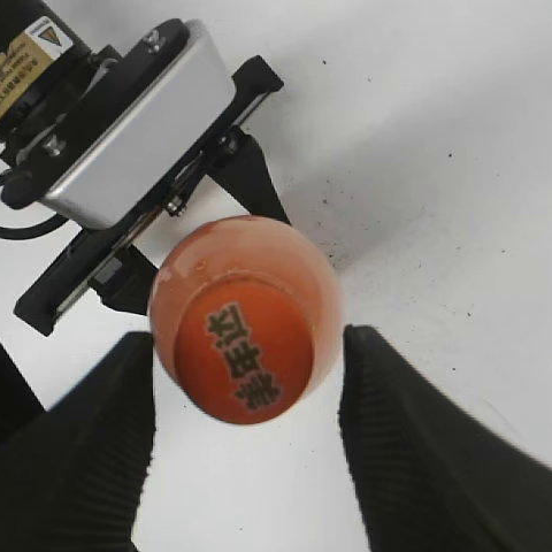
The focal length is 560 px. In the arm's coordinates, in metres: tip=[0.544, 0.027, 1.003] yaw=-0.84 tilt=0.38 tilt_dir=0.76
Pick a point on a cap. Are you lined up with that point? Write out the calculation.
Cap: pixel (244, 355)
Going straight down, the gripper lands at: (249, 373)
Gap right in the image ≈ -0.002 m
Gap up in the image ≈ 0.006 m
Image right, in the arm's axes = (cos(yaw), sin(yaw)) = (cos(-0.84), sin(-0.84)) = (0.667, -0.745)
Image up, in the arm's axes = (-sin(yaw), cos(yaw)) = (0.745, 0.667)
Move = gap right × image right + gap up × image up = -0.002 × (0.667, -0.745) + 0.006 × (0.745, 0.667) = (0.003, 0.005) m
Goal = tip + move = (0.544, 0.027) + (0.003, 0.005) = (0.547, 0.032) m
Distance to move = √(0.003² + 0.005²) = 0.006 m
Lined up (within 0.02 m)? 0.006 < 0.02, so yes
